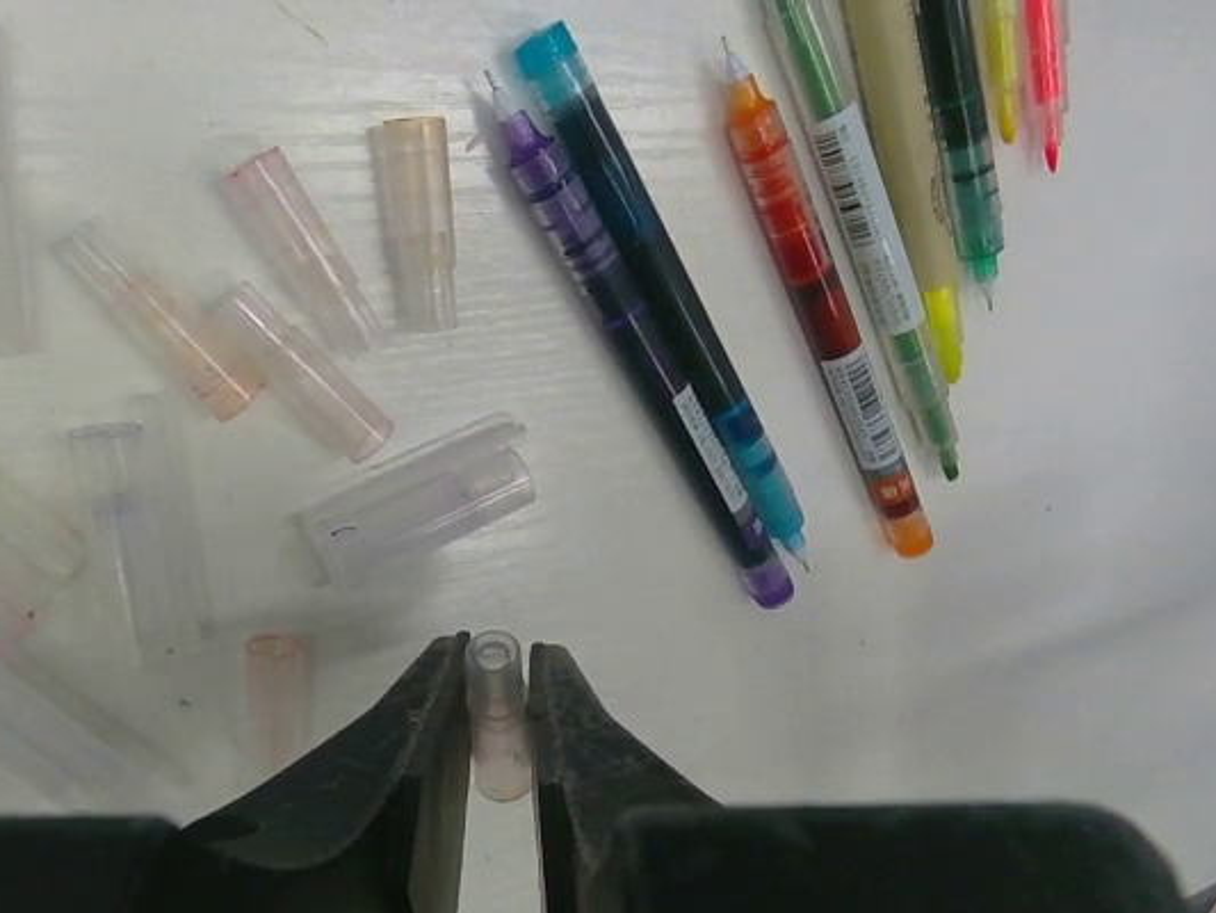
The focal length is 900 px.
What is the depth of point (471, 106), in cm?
14.4
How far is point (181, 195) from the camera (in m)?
0.13
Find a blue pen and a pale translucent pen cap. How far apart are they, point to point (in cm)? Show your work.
Blue pen: pixel (546, 55), depth ≈ 14.2 cm
Pale translucent pen cap: pixel (279, 215), depth ≈ 13.7 cm
Difference in the image plane ≈ 5.0 cm
Depth difference = 14.2 - 13.7 = 0.5 cm
Straight-line distance = √(difference in the image plane² + depth difference²) = √(5.0² + 0.5²) = 5.0 cm
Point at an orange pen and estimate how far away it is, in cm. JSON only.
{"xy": [754, 124], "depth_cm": 16.0}
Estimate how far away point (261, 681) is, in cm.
16.0
